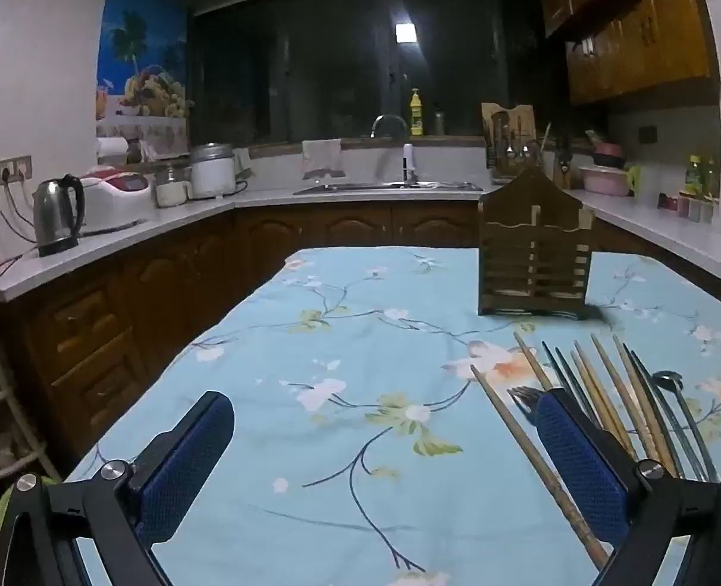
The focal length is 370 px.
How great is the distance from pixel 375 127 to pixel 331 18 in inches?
34.62

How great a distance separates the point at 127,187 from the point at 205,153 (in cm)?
79.1

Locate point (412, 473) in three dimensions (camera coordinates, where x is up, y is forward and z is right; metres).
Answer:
(-0.119, 0.220, 0.033)

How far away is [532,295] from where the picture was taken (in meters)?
0.42

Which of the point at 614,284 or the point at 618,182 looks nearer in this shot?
the point at 614,284

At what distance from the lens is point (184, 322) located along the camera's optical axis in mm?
1245

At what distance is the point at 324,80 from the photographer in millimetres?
1957

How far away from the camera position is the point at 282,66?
1.97 metres

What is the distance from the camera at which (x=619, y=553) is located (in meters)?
0.04

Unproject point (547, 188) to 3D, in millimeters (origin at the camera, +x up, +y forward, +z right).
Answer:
(138, 426, 245)

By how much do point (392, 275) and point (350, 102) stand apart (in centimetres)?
174.7

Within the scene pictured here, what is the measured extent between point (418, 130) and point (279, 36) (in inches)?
45.32

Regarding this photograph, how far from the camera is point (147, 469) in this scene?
67 mm

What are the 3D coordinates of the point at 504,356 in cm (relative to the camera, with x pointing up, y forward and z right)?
(-6.4, 34.7, 14.5)

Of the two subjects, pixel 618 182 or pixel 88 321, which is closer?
pixel 88 321

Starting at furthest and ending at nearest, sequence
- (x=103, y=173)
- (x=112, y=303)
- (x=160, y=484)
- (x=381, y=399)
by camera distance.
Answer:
(x=103, y=173)
(x=112, y=303)
(x=381, y=399)
(x=160, y=484)

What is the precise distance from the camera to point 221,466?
0.748 ft

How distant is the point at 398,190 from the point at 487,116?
26.84 inches

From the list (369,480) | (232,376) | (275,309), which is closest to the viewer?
(369,480)

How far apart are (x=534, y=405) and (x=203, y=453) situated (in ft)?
0.87

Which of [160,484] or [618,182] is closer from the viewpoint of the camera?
[160,484]

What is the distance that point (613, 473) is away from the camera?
60mm

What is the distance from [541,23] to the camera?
5.123 feet
